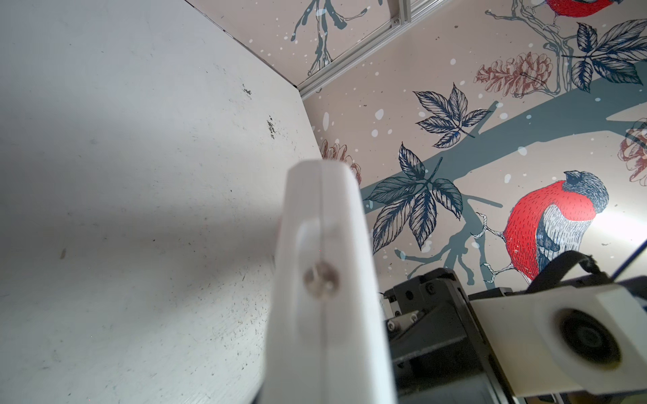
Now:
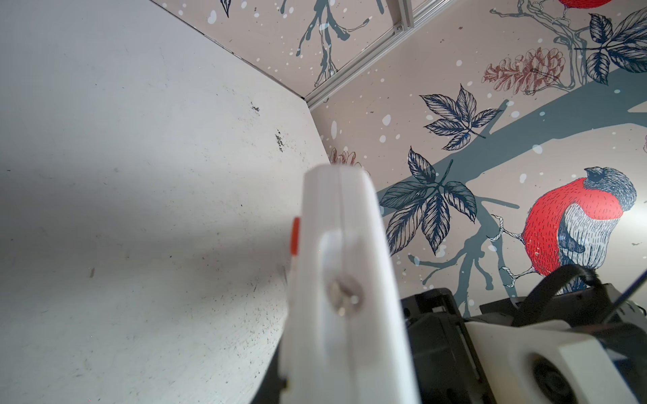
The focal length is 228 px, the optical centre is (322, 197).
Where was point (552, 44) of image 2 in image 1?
[541, 49]
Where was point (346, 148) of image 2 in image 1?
[338, 141]
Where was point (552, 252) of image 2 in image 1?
[530, 250]
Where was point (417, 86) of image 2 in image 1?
[411, 81]
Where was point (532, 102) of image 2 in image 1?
[520, 105]
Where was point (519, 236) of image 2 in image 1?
[500, 234]
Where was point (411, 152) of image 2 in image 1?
[403, 147]
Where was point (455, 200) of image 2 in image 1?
[442, 197]
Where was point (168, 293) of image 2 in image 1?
[150, 279]
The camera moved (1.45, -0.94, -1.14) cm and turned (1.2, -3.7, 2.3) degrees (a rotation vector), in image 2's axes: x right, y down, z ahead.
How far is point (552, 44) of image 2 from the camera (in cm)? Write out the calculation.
In image 1: (541, 49)
Lens distortion: small, but non-square pixels can throw off triangulation
Depth ≈ 58.5 cm
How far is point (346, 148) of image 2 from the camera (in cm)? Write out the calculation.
In image 1: (338, 141)
Lens distortion: small
Without the rotation = (338, 141) rotated by (-1.2, 3.7, -2.3) degrees = (351, 145)
Disparity in x = 351 - 346 = 5 px, too small to triangulate
Depth ≈ 86.9 cm
